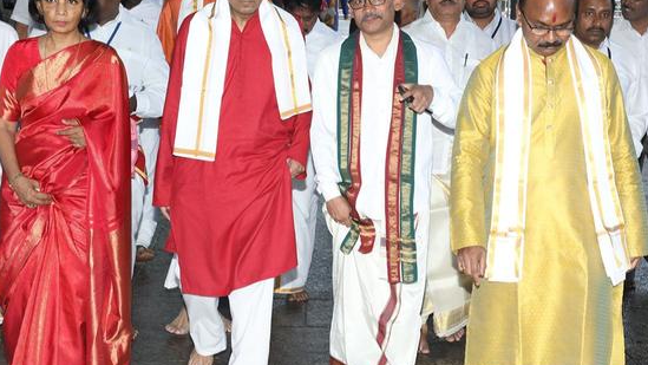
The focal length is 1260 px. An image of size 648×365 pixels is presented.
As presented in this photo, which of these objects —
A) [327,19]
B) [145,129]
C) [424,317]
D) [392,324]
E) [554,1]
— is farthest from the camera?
[327,19]

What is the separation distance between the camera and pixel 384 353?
5161 mm

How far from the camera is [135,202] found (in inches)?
259

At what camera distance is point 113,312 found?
17.0ft

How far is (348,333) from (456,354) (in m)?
1.28

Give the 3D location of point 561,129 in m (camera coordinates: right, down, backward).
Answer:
(0.84, -0.19, -4.43)

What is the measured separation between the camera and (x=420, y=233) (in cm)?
521

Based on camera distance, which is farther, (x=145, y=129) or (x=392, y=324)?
(x=145, y=129)

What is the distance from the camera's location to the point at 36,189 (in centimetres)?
508

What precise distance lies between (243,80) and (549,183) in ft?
4.77

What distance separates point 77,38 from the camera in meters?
5.14

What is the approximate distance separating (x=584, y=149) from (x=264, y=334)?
5.28ft

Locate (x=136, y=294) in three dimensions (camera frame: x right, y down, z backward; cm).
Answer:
(-107, 64, -721)

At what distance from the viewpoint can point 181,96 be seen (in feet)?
17.2

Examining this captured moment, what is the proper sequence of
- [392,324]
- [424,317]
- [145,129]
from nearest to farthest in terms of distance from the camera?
[392,324]
[424,317]
[145,129]

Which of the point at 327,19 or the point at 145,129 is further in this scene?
the point at 327,19

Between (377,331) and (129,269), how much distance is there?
1.06m

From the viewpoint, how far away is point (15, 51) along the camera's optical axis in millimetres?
5060

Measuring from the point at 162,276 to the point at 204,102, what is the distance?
2660 millimetres

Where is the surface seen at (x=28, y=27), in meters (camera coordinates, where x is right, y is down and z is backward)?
(-1.75, -0.92, -7.48)

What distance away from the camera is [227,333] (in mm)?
6571

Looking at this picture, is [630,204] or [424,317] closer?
[630,204]

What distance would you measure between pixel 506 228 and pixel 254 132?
1.26m
